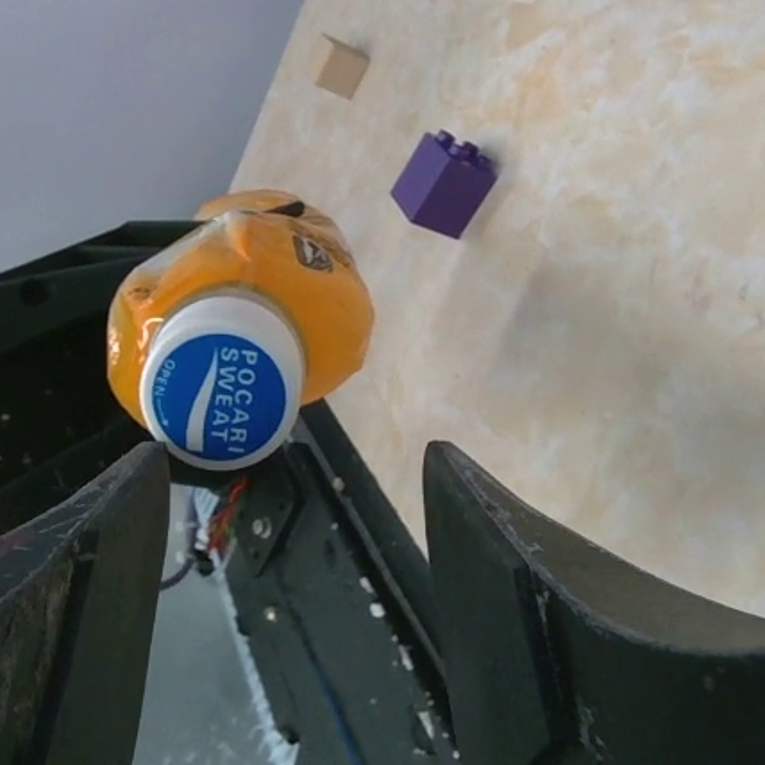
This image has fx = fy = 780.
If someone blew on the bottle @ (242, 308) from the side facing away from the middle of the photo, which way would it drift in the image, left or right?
Right
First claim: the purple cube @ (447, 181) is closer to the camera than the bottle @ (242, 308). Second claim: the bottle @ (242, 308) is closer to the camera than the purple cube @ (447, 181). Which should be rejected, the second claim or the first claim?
The first claim
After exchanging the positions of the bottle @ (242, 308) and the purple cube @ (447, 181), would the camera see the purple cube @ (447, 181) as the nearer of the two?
Yes
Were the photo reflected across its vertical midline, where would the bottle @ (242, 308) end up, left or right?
Right
